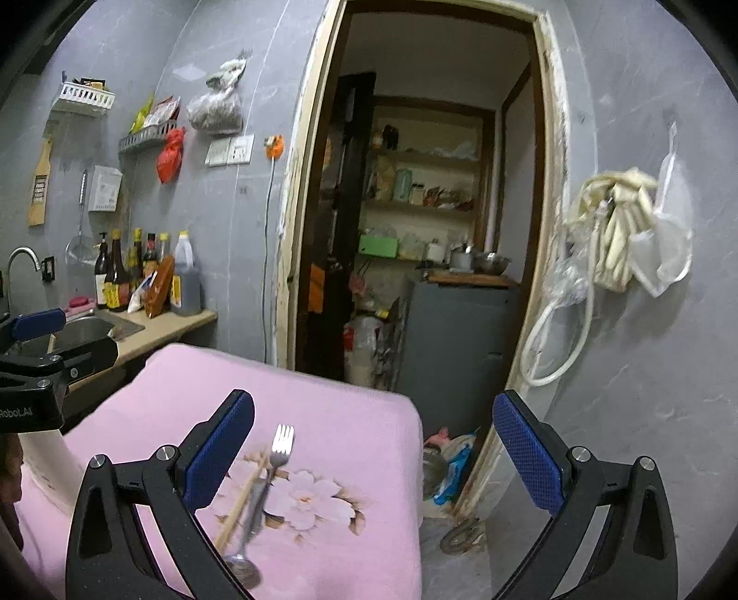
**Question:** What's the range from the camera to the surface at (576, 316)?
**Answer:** 619 millimeters

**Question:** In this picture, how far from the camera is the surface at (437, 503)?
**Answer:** 988 millimeters

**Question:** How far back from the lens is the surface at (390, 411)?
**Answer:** 454 millimeters

